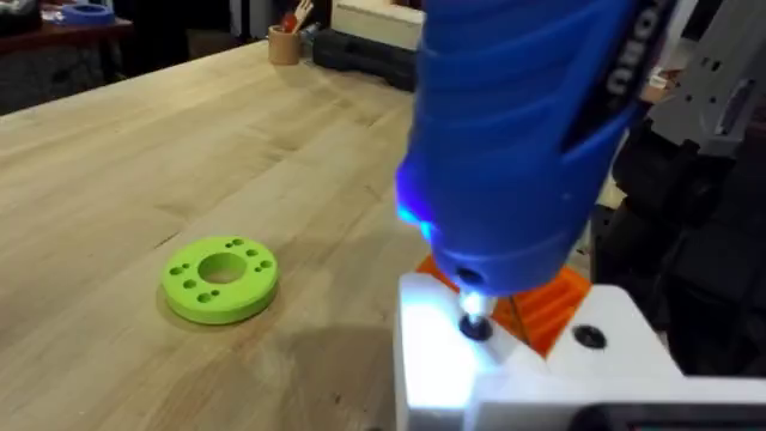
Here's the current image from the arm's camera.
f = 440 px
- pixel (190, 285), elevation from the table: 1.5 cm
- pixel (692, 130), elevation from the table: 16.3 cm
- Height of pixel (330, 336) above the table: 0.0 cm
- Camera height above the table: 27.6 cm
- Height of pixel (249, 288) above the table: 1.9 cm
